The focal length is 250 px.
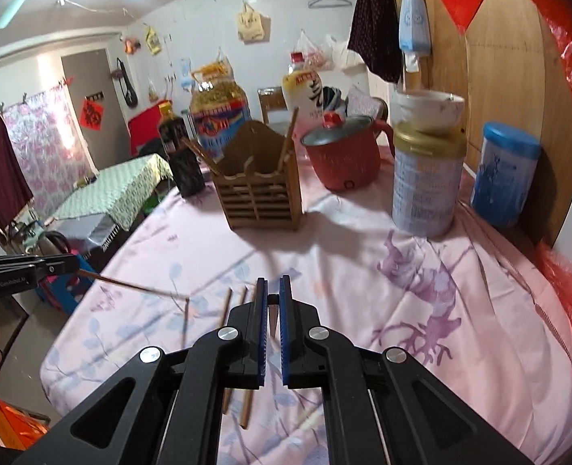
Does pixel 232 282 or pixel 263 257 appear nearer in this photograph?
pixel 232 282

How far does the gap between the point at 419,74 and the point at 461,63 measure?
399mm

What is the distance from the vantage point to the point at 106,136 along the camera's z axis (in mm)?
2269

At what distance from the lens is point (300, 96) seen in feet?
1.811

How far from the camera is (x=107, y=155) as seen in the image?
2.329m

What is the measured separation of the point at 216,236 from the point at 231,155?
16.5 centimetres

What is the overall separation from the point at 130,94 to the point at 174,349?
3316 mm

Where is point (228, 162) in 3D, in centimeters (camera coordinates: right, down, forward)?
(-10.9, -13.4, 45.5)

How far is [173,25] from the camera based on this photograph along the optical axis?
1.847 metres

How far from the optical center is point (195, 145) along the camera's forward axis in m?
0.378

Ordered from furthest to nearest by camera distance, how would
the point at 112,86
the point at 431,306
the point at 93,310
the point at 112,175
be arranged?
1. the point at 112,86
2. the point at 112,175
3. the point at 93,310
4. the point at 431,306

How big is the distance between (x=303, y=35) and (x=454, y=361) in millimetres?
2667

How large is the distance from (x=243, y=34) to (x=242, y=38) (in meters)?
0.059

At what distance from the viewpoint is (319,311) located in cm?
31.6

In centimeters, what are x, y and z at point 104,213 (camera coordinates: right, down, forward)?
(-122.1, -11.7, 135.1)

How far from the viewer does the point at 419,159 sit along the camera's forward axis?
1.053 feet

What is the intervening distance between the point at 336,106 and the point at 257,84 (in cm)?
156.4

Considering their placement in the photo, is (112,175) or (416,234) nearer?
(416,234)

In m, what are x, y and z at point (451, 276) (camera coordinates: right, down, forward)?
(0.237, 0.065, 0.295)

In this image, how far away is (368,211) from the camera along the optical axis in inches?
18.65

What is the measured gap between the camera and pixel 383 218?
1.467ft

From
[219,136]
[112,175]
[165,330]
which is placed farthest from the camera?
[112,175]

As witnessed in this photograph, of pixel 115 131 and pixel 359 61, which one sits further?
pixel 115 131
